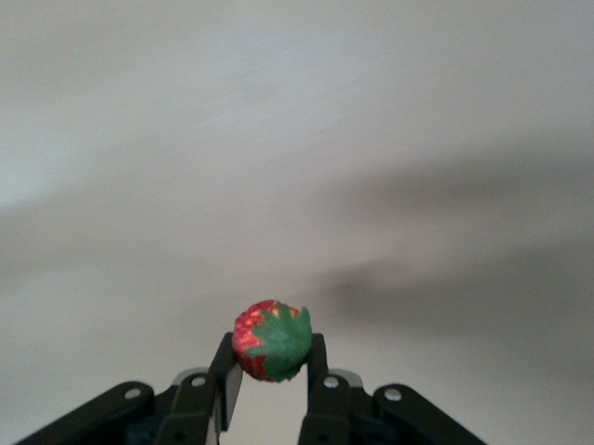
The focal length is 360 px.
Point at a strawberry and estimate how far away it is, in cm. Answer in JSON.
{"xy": [271, 342], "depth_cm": 13.5}
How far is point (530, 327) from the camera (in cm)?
20.3
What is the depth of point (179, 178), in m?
0.226
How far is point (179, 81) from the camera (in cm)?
21.2
